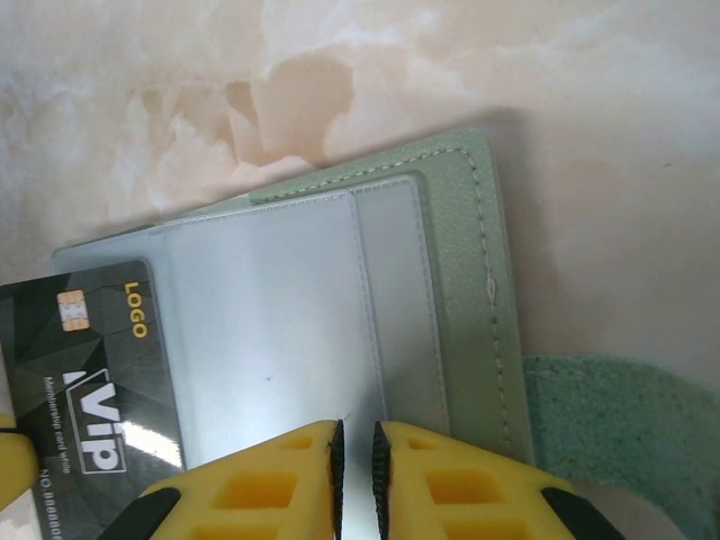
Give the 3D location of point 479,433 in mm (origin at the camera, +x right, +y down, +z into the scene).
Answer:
(22, 30, 82)

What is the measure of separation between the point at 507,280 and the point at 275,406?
0.196ft

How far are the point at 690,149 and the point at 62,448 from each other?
16.6cm

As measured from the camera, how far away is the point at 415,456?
0.072 m

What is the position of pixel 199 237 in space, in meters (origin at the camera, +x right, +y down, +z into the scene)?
(-0.040, -0.009, 0.110)

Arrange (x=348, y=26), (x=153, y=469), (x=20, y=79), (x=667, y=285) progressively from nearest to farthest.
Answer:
(x=667, y=285), (x=348, y=26), (x=153, y=469), (x=20, y=79)

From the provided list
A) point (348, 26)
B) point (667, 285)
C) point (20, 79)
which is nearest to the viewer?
point (667, 285)

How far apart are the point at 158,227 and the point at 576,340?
0.104m

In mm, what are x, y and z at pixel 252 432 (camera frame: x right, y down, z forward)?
(-26, 38, 106)

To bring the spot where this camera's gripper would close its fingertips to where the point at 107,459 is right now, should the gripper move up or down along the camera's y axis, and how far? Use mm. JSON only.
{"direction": "down", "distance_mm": 18}

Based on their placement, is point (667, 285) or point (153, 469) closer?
point (667, 285)

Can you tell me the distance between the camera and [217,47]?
0.116 metres

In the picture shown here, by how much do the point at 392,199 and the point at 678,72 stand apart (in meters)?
0.049

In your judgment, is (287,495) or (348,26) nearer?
(287,495)

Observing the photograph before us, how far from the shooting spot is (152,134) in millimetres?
132

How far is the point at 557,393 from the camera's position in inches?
3.04

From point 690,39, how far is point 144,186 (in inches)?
5.35

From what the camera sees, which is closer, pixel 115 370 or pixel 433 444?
pixel 433 444

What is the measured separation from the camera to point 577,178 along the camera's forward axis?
7.5 centimetres

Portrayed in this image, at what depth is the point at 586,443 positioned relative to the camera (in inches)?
2.98

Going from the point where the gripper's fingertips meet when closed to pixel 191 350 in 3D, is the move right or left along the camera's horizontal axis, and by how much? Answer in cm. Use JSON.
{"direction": "left", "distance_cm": 4.4}

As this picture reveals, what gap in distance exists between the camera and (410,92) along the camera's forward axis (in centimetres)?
8.9

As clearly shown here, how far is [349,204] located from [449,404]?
44 millimetres

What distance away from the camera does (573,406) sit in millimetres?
76

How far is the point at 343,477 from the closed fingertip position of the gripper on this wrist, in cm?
1.0

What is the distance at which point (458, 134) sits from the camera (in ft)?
0.269

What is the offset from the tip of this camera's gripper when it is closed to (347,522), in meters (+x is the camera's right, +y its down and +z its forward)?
(-0.004, 0.019, 0.003)
